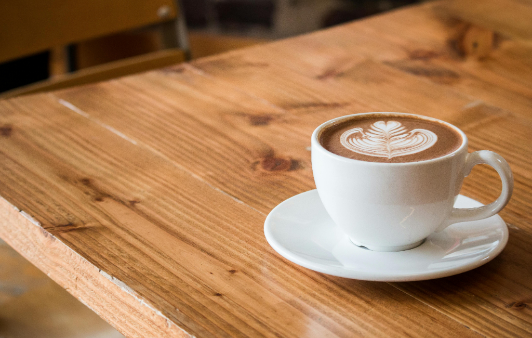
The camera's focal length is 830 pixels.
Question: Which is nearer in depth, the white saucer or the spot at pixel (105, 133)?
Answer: white saucer

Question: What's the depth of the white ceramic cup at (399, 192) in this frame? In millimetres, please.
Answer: 492

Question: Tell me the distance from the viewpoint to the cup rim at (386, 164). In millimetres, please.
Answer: 486

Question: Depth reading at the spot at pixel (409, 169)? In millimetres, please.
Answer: 485

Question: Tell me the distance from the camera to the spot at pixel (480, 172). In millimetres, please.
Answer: 634

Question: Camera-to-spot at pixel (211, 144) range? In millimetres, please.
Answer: 684

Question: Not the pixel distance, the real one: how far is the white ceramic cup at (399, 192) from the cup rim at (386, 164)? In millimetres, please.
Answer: 20

